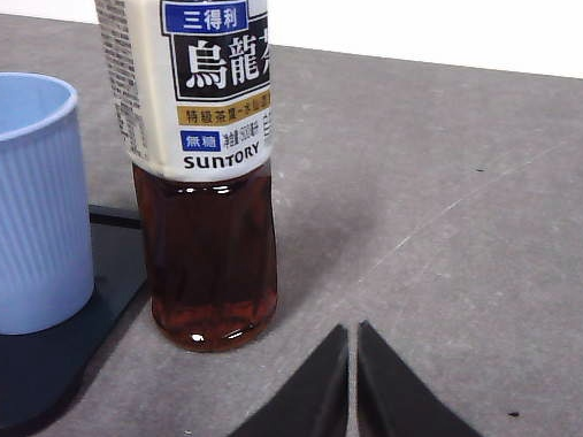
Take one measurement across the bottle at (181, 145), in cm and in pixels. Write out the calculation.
Real size ≈ 5.7 cm
Endpoints: (126, 148), (271, 141)
Size in pixels = √((271 − 126)² + (148 − 141)²) = 145 px
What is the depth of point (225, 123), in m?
0.19
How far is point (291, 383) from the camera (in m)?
0.09
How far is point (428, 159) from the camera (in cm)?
45.0
